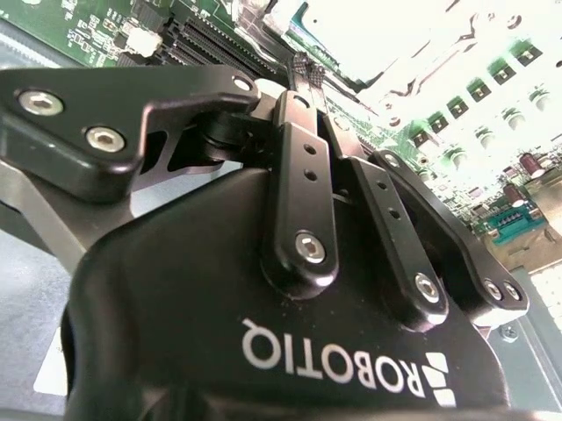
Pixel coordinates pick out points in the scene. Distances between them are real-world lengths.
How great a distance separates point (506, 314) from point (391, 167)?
60mm

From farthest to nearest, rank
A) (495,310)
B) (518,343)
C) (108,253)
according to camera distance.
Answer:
1. (518,343)
2. (495,310)
3. (108,253)

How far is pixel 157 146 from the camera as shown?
102mm

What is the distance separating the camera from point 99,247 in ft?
0.20

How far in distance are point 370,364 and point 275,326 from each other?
20mm

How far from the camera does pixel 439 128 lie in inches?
6.28

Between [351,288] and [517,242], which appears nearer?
[351,288]

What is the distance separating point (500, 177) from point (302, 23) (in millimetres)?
138

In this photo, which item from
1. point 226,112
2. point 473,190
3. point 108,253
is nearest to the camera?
point 108,253

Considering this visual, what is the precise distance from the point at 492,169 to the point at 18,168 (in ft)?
0.66

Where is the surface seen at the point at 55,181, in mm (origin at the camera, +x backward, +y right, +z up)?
(-73, -47, 6)

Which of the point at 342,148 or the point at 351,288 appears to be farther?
the point at 342,148

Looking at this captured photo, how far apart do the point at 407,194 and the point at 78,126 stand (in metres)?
0.10

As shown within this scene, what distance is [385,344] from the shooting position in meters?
0.07

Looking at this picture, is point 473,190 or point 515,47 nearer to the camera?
point 515,47

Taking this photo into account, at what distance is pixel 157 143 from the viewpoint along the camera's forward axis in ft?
0.33

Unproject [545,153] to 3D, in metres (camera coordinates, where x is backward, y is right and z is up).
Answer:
(-0.175, 0.136, 0.029)

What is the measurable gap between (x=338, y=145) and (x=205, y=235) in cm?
6.8

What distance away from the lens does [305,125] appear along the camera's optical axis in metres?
0.12

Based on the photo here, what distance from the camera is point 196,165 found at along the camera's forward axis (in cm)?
12.2

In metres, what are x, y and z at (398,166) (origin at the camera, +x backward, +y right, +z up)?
(-0.133, 0.046, 0.016)

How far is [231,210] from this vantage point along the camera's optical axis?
0.08m

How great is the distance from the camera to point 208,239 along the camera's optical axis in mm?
72
